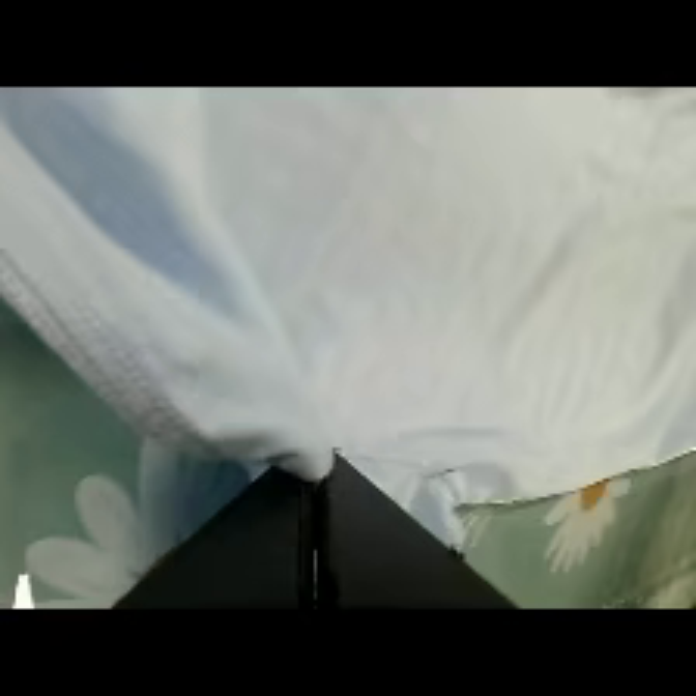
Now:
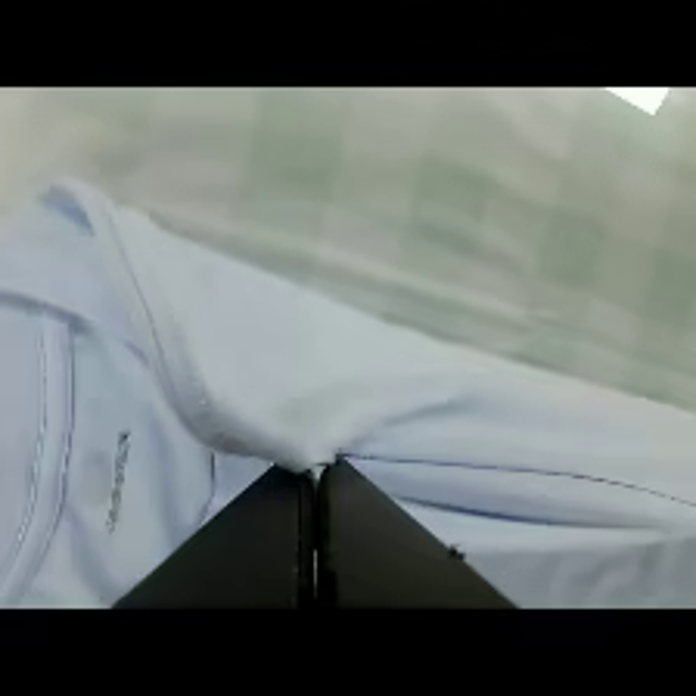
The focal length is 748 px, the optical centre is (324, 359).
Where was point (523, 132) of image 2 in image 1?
out of view
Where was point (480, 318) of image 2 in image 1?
out of view
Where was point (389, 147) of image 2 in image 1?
out of view
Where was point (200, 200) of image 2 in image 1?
out of view
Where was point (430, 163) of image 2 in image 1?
out of view
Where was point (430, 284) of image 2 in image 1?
out of view
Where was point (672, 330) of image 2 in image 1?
out of view
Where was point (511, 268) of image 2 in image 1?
out of view
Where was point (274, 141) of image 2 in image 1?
out of view
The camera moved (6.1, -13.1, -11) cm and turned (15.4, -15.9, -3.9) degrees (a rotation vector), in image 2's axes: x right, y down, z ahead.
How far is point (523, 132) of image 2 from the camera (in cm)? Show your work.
In image 1: out of view, so can't triangulate
Estimated depth ≈ 34.9 cm
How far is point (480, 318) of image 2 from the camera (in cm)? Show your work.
In image 1: out of view, so can't triangulate
Estimated depth ≈ 35.2 cm
